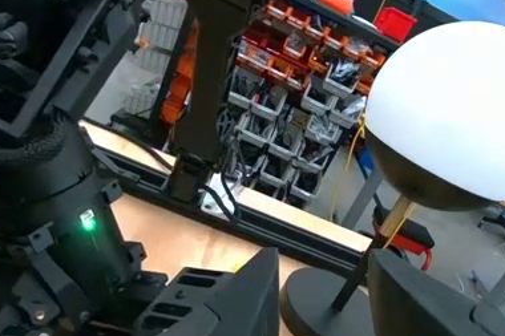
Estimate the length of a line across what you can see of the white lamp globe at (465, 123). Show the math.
True span ≈ 18.5 cm
Edge pixels: (465, 21), (465, 209)
Apparent span = 209 - 21 = 188 px
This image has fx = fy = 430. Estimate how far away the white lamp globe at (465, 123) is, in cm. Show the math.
Depth = focal length · true span / apparent span = 430 · 18.5 / 188 = 42.3 cm
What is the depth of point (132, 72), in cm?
360.7
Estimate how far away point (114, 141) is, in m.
0.734
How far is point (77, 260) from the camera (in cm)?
20.3
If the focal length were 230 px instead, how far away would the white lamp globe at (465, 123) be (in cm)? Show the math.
Depth = focal length · true span / apparent span = 230 · 18.5 / 188 = 22.6 cm
